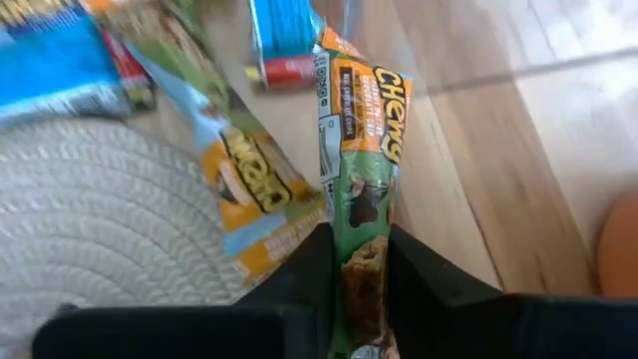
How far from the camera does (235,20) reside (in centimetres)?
14.7

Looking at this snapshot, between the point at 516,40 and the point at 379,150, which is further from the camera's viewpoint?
the point at 516,40

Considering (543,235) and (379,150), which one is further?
(543,235)

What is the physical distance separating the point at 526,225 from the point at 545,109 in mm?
57

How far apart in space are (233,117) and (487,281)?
0.12 m

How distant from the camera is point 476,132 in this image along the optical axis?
0.15 metres

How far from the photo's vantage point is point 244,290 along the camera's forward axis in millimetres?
120

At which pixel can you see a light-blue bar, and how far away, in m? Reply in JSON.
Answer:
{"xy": [244, 184], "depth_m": 0.120}

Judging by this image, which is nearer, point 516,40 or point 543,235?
point 543,235

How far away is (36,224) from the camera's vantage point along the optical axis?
120 mm

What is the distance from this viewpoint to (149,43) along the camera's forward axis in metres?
0.13

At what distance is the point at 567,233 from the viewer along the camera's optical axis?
0.449 feet

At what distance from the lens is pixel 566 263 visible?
13.4 cm

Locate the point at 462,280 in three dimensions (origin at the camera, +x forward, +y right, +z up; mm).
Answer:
(65, 27, -21)

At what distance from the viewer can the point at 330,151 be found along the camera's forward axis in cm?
8.7

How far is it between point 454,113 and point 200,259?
0.12 m

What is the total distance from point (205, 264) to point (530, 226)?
134 mm

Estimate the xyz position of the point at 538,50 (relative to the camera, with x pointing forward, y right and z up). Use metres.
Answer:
(0.158, 0.105, 0.064)

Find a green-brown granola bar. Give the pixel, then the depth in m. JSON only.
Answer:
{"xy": [356, 150], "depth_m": 0.084}
